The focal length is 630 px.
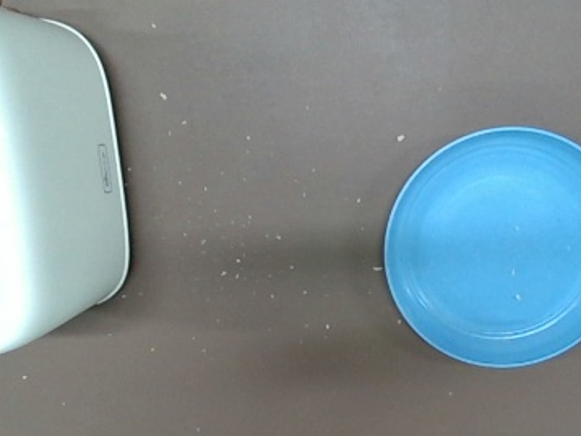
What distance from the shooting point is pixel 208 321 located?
56.0 cm

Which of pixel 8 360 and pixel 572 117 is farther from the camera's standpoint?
pixel 8 360

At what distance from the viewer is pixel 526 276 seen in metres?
0.509

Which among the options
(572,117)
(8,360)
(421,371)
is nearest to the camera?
(572,117)

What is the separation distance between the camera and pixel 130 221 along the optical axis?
1.816 ft

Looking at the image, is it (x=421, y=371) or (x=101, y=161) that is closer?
(x=101, y=161)

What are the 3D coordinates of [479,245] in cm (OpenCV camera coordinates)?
(15.8, 2.3, 51.1)

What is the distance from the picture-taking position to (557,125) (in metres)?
0.493

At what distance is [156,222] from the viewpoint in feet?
1.809

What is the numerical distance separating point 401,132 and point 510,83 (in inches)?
3.70

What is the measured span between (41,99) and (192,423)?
31.3 centimetres

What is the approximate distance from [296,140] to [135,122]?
133 millimetres

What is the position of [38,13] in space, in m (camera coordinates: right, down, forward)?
(-0.199, -0.162, 0.537)

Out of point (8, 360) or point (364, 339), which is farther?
point (8, 360)

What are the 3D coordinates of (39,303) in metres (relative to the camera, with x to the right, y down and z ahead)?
(-0.159, 0.056, 0.415)

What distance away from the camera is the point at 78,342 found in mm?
579

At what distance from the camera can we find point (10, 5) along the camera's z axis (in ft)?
1.769

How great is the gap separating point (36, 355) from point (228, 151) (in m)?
0.259

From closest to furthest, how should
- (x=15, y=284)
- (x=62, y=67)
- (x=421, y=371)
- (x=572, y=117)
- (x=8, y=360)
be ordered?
1. (x=15, y=284)
2. (x=62, y=67)
3. (x=572, y=117)
4. (x=421, y=371)
5. (x=8, y=360)

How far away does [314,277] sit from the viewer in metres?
0.540

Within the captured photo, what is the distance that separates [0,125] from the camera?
389 mm

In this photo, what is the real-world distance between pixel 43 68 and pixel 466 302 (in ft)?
1.184

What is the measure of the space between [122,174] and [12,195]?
0.157 metres
